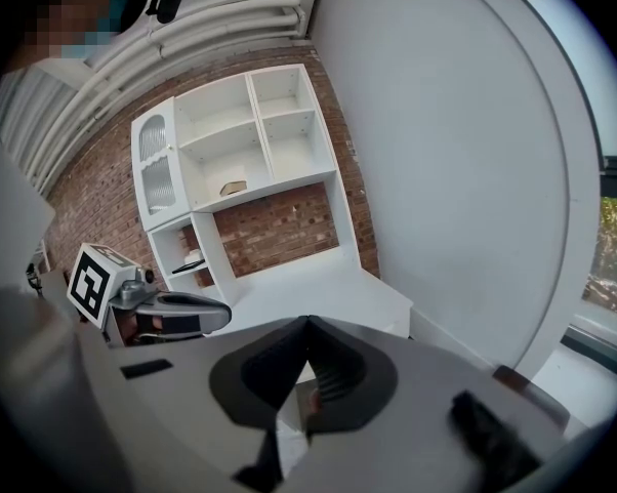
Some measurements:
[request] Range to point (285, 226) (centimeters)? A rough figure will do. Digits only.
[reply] 102
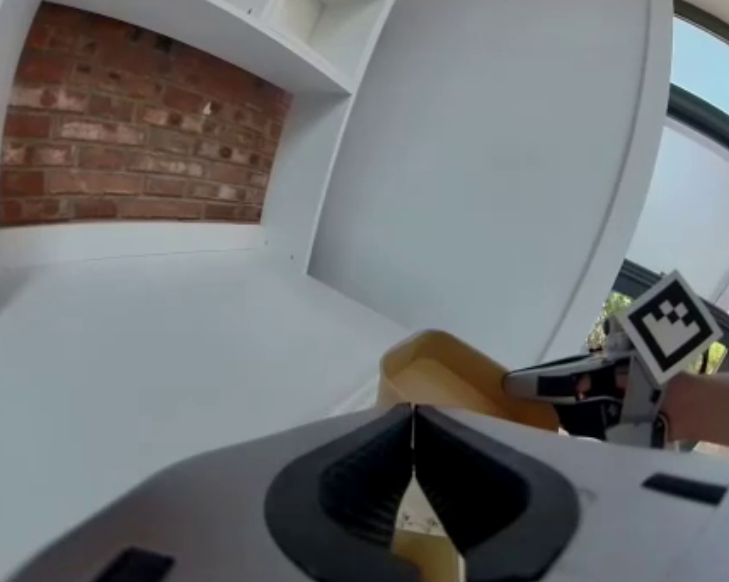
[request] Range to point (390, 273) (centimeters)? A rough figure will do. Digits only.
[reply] 98
